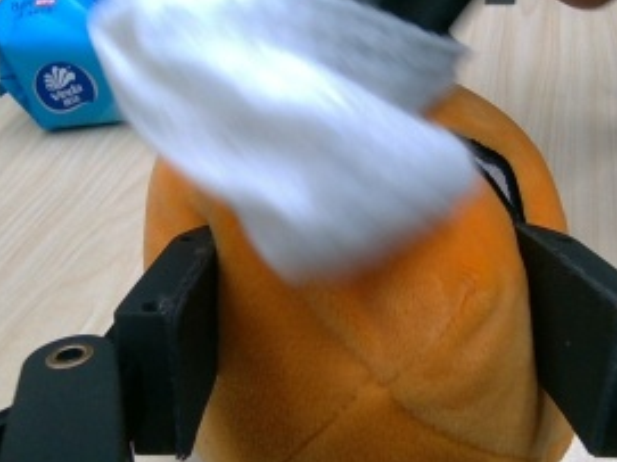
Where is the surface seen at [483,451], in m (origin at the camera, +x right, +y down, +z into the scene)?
(0.026, 0.033, 0.072)

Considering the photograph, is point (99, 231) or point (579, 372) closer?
point (579, 372)

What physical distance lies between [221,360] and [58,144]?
0.874 ft

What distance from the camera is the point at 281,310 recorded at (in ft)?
0.25

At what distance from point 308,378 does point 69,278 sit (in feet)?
0.61

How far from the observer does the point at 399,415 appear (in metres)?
0.07

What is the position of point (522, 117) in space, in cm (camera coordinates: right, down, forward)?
(11.6, -6.1, 26.2)

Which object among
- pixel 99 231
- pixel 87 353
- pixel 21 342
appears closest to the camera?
pixel 87 353

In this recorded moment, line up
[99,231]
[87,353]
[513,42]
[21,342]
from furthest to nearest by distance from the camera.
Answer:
[513,42], [99,231], [21,342], [87,353]

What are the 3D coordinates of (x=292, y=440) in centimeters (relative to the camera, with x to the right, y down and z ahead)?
(-0.2, 3.2, 7.5)

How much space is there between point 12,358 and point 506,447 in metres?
0.20

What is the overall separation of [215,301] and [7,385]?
0.16 m

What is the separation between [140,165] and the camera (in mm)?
276

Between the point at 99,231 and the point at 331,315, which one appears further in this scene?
the point at 99,231

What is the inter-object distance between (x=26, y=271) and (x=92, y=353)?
197 mm

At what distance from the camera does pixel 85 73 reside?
27.3cm

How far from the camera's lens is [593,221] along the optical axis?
8.22 inches

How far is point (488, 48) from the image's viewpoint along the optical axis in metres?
0.31

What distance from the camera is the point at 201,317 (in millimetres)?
76

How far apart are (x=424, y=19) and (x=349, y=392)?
0.06 meters

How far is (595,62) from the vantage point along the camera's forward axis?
28.7 cm

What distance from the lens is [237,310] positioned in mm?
81

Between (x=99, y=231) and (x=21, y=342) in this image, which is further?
(x=99, y=231)
